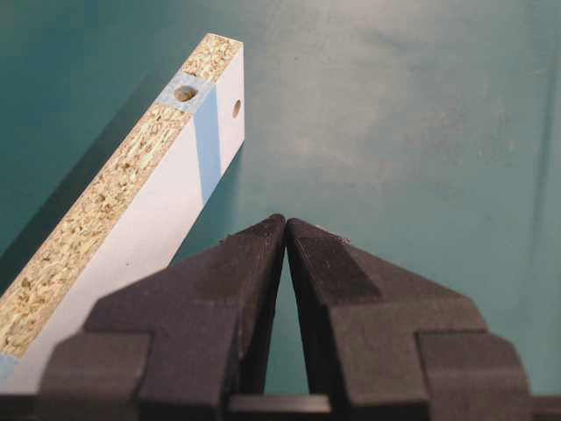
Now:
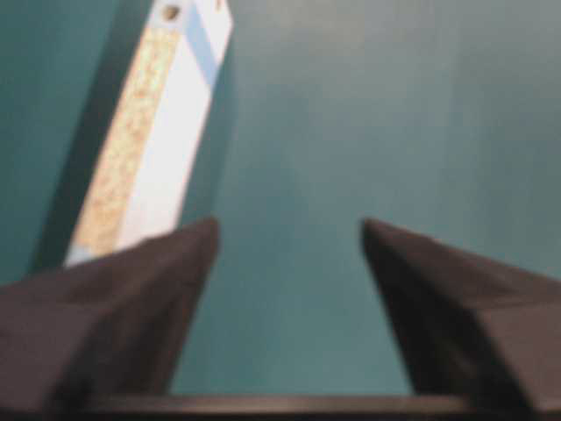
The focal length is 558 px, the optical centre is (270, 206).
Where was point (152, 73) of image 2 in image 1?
[147, 148]
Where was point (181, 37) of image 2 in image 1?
[190, 118]
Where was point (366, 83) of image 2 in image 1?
[385, 232]
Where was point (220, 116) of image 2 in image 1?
[209, 234]
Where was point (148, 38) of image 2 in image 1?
[153, 113]
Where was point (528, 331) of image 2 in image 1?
on the gripper
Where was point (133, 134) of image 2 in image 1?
[102, 211]
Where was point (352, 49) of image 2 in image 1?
[373, 194]
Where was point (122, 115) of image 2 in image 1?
[95, 187]
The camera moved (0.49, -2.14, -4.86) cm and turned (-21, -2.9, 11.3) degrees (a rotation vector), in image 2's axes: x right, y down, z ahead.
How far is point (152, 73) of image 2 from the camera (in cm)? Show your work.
Match in image 1: (147, 148)
Lens distortion: small
Without the rotation = (147, 148) rotated by (21, 2.9, -11.3) degrees = (134, -48)
Disparity in y = -48 - 73 = -121 px
Pixels from centre = -48 - 206 = -254 px
Depth = (focal length × move down - pixels from centre × move ahead) / disparity = (558 × (-2.14) - (-254) × (-4.86)) / (-121) = (-1194.12 - 1234.44) / (-121) = -2428.56 / (-121) = 20.1 cm
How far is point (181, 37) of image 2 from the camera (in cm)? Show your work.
Match in image 1: (190, 118)
Lens distortion: small
Without the rotation = (190, 118) rotated by (21, 2.9, -11.3) degrees = (171, -94)
Disparity in y = -94 - 37 = -131 px
Pixels from centre = -94 - 206 = -300 px
Depth = (focal length × move down - pixels from centre × move ahead) / disparity = (558 × (-2.14) - (-300) × (-4.86)) / (-131) = (-1194.12 - 1458) / (-131) = -2652.12 / (-131) = 20.2 cm
